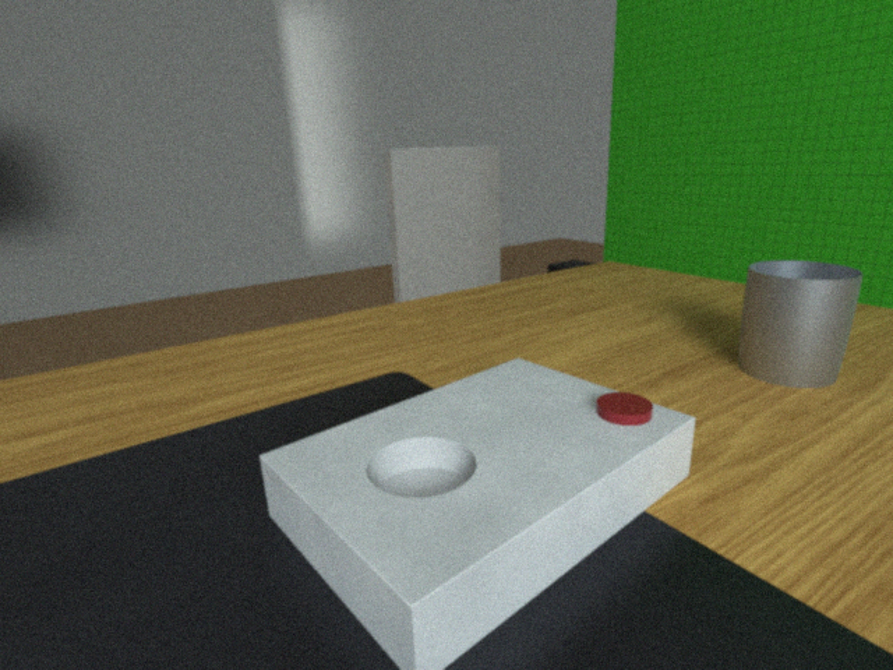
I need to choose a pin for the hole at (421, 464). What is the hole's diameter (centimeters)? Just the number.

5.2

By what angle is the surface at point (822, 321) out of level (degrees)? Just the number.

89

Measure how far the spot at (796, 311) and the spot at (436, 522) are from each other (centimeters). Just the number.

32.1

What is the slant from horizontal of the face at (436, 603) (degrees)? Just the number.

90

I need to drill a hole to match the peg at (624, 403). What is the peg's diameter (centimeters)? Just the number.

2.9

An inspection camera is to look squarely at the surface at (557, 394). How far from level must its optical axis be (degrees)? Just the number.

90

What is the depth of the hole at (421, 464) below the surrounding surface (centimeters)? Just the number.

1.8

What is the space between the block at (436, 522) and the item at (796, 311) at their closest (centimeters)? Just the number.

16.1

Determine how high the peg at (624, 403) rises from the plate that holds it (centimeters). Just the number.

0.6

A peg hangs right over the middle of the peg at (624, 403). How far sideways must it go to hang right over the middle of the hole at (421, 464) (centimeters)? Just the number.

11.9

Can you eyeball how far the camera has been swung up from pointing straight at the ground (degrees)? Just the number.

72

